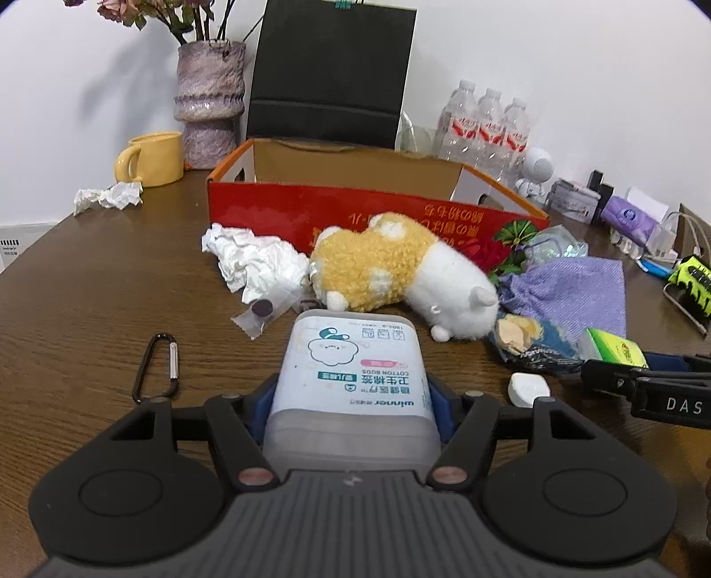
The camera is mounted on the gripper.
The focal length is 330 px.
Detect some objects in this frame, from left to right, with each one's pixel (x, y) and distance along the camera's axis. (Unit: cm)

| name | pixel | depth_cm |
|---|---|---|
| crumpled white tissue | [119, 195] | 36.0 |
| yellow mug | [156, 159] | 41.0 |
| black carabiner | [172, 389] | 15.6 |
| purple ceramic vase | [210, 92] | 43.4 |
| crumpled white tissue | [257, 264] | 23.0 |
| red cardboard box | [290, 191] | 24.6 |
| yellow and white plush toy | [397, 258] | 22.2 |
| clear plastic water bottle | [457, 126] | 55.9 |
| clear plastic water bottle | [485, 155] | 60.1 |
| clear plastic water bottle | [517, 122] | 56.1 |
| blue snack packet | [534, 344] | 20.1 |
| purple cloth | [577, 294] | 24.9 |

